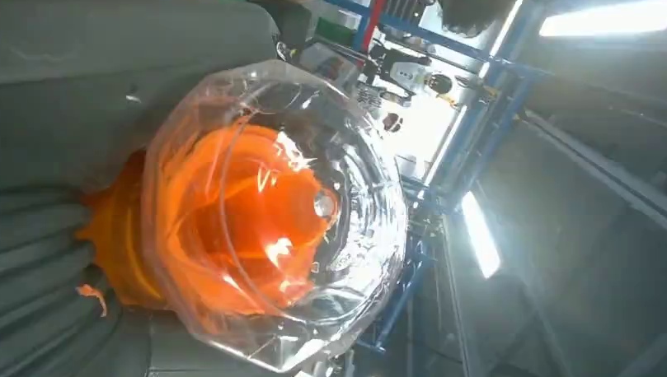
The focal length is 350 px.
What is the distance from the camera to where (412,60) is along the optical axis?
2.989 metres

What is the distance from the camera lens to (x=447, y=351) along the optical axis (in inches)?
119.58

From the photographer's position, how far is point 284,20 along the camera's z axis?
0.792 meters

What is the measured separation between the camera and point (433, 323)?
3295mm

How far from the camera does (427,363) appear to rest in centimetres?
292.6
